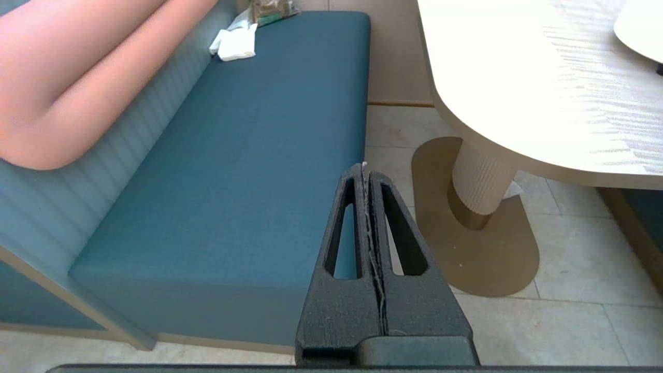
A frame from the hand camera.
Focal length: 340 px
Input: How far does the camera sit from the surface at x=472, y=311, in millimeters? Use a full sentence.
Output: The surface at x=472, y=311 appears at a camera distance of 991 mm.
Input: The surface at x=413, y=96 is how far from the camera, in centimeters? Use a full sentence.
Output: The surface at x=413, y=96 has a depth from the camera of 165.4 cm.
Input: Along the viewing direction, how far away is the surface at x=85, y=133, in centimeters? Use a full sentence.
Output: The z-distance from the camera to the surface at x=85, y=133 is 55.4 cm.
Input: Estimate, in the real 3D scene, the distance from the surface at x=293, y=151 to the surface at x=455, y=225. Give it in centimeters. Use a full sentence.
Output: The actual distance between the surface at x=293, y=151 and the surface at x=455, y=225 is close to 68.1 cm.
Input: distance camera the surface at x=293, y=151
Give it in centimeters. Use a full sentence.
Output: The range from the camera to the surface at x=293, y=151 is 78.1 cm.
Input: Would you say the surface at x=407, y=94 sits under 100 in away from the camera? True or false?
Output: True.
